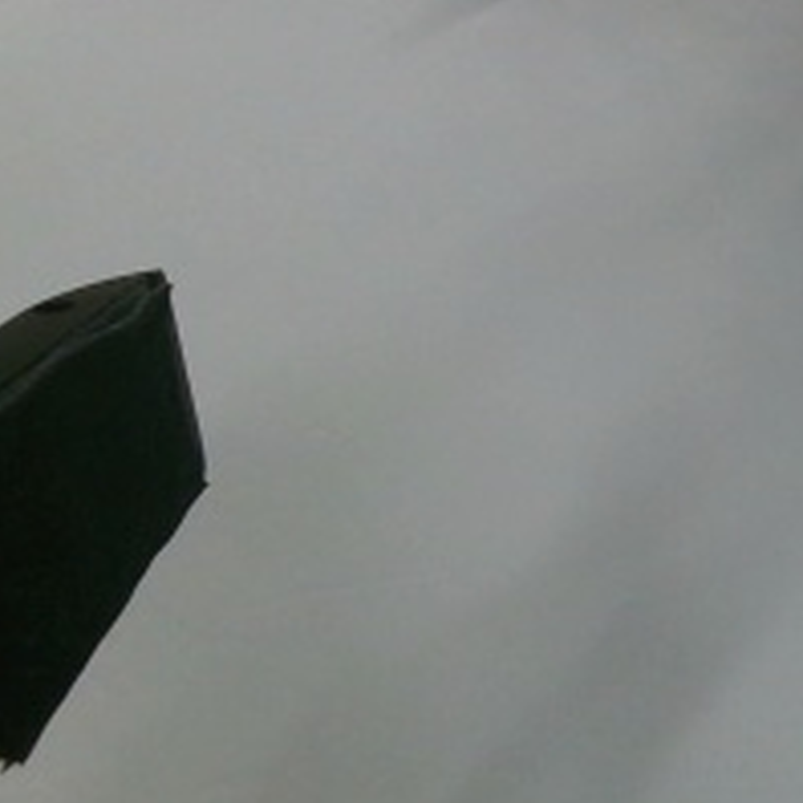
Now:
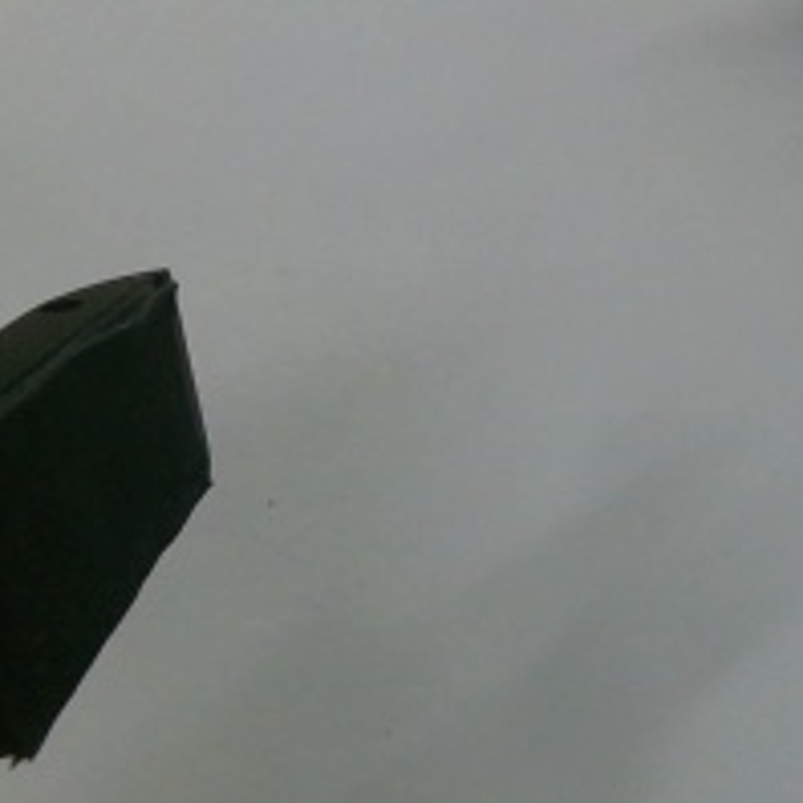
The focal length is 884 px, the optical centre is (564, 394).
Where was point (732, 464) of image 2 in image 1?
[448, 648]
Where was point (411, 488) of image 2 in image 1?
[76, 736]
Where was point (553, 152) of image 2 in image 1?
[272, 294]
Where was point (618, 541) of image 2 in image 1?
[312, 765]
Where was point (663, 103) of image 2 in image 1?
[399, 220]
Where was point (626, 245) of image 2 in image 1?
[346, 395]
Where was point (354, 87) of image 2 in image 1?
[54, 246]
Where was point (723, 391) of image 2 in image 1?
[444, 558]
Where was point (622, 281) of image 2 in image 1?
[338, 440]
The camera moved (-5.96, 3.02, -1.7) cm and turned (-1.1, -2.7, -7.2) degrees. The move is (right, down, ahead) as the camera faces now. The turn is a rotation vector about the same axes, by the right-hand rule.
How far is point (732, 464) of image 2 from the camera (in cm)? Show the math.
Match in image 1: (448, 648)
Lens distortion: small
With the camera's turn undone = (448, 648) rotated by (1.1, 2.7, 7.2) degrees = (461, 615)
Shift in x = 461 - 732 = -271 px
Pixels from centre = 461 - 564 = -103 px
Depth = (focal length * move right - pixels from centre * move ahead) / shift = (884 * (-5.96) - (-103) * (-1.7)) / (-271) = (-5268.64 - 175.1) / (-271) = -5443.74 / (-271) = 20.1 cm
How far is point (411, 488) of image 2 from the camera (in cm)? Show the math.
Match in image 1: (76, 736)
Lens distortion: small
With the camera's turn undone = (76, 736) rotated by (1.1, 2.7, 7.2) degrees = (96, 649)
Shift in x = 96 - 411 = -315 px
Pixels from centre = 96 - 564 = -468 px
Depth = (focal length * move right - pixels from centre * move ahead) / shift = (884 * (-5.96) - (-468) * (-1.7)) / (-315) = (-5268.64 - 795.6) / (-315) = -6064.24 / (-315) = 19.3 cm
